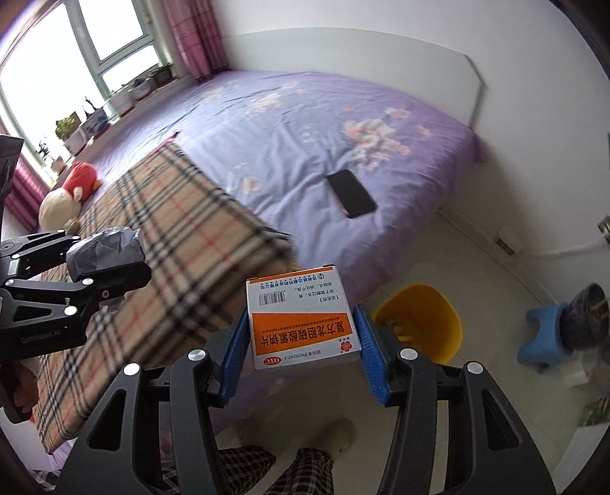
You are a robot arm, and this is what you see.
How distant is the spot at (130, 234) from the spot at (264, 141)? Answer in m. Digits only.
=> 0.717
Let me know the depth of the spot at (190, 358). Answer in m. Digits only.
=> 0.069
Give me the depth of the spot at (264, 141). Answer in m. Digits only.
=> 0.736
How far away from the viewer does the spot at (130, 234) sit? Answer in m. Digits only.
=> 0.120
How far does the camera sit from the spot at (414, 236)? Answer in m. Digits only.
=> 0.558
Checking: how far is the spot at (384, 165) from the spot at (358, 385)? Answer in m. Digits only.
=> 0.720
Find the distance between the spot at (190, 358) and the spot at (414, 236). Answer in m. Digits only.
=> 0.592
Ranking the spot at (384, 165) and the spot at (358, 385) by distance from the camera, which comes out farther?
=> spot at (358, 385)
